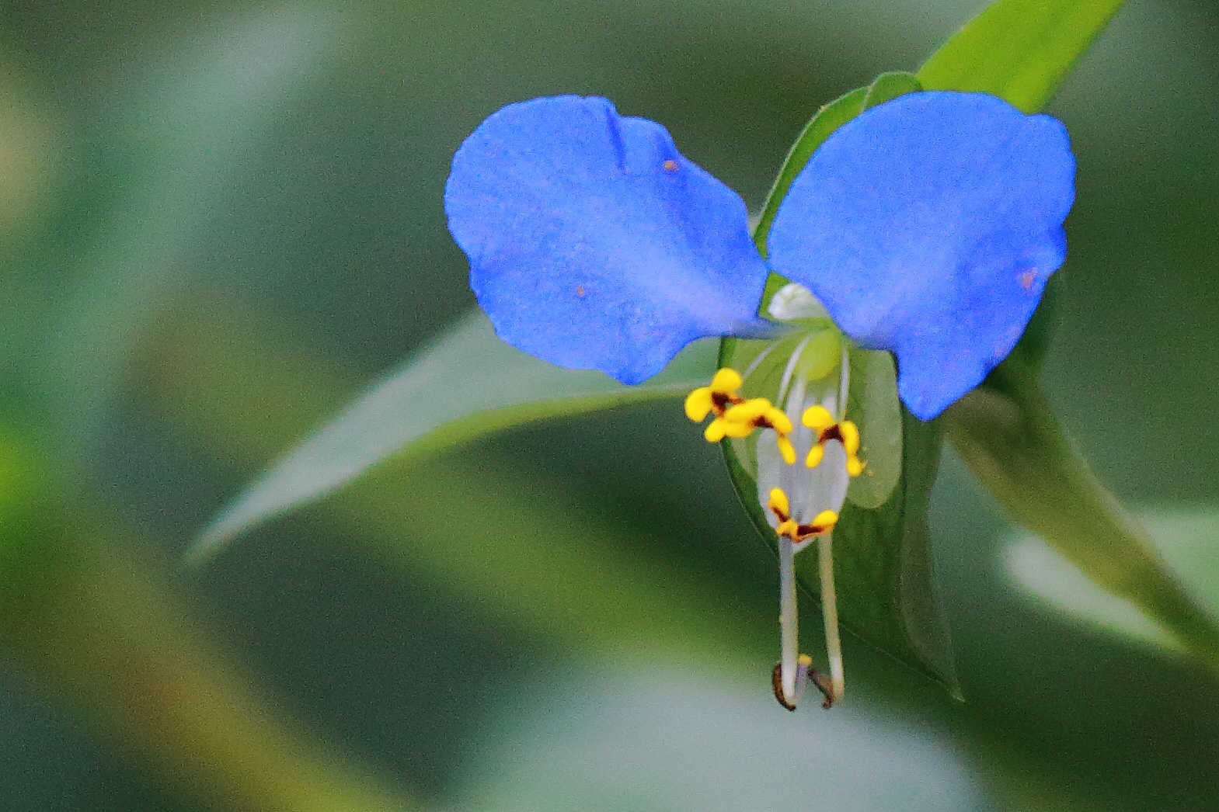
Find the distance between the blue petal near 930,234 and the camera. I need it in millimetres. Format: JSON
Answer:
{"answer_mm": 62}
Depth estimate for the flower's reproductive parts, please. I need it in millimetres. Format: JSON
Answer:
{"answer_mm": 70}
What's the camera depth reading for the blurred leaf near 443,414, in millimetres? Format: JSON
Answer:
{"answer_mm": 80}
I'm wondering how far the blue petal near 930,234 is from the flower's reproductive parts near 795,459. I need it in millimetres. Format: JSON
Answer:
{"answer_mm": 11}
